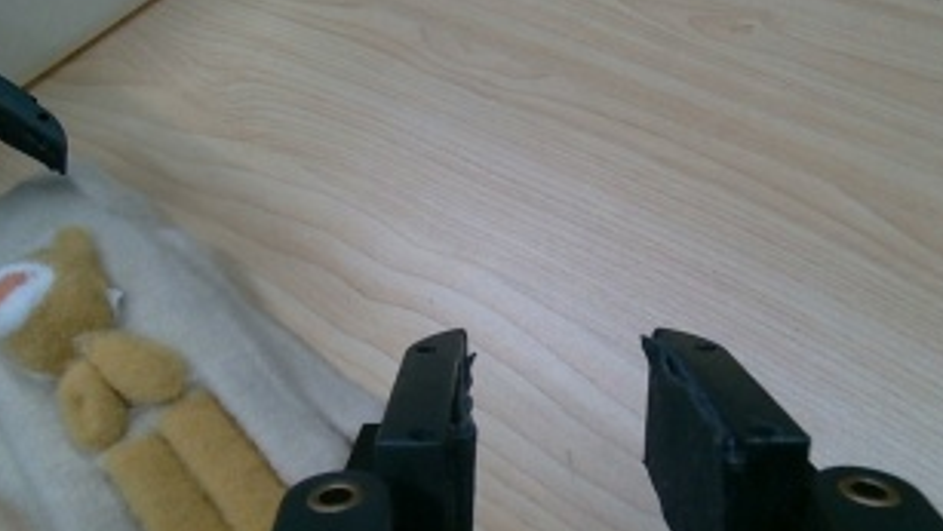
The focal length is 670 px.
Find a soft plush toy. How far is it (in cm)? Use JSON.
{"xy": [139, 406], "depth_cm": 18.8}
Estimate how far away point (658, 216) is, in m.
0.238
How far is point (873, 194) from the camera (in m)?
0.229
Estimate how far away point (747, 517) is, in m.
0.073
